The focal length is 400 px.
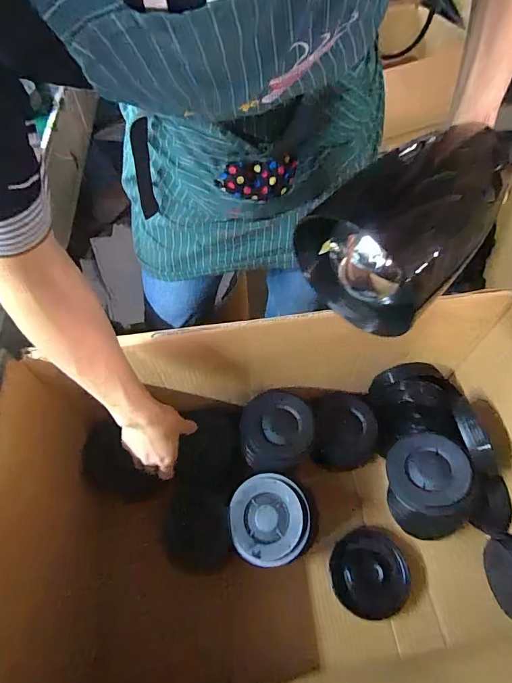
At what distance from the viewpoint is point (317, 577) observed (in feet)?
2.19

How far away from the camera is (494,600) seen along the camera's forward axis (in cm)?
63.1

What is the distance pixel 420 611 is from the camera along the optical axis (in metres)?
0.64

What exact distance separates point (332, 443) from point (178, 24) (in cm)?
65.8

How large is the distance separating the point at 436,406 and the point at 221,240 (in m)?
0.43

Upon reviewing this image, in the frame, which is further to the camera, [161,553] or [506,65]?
[161,553]

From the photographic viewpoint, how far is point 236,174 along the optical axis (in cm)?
47.0

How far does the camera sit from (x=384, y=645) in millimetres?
631

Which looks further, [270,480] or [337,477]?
[337,477]

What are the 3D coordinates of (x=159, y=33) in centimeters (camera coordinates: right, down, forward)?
(-4.9, -15.7, 20.2)

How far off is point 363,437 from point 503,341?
27.7cm

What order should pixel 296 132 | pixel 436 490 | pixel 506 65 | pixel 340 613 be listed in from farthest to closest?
pixel 340 613 > pixel 436 490 > pixel 296 132 > pixel 506 65

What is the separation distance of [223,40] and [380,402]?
61.6 cm

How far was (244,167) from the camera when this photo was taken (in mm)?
470

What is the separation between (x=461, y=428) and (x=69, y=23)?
0.63 m

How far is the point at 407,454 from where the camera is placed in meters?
0.63

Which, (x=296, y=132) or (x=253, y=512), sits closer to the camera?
(x=296, y=132)

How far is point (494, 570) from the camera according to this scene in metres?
0.64

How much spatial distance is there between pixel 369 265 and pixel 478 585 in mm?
602

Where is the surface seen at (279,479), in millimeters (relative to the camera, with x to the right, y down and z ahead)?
(35, 209, 604)

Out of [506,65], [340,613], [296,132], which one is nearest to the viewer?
[506,65]

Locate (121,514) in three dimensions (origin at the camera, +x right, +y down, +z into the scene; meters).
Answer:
(-0.220, 0.281, 0.648)

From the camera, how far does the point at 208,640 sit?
1.971 ft
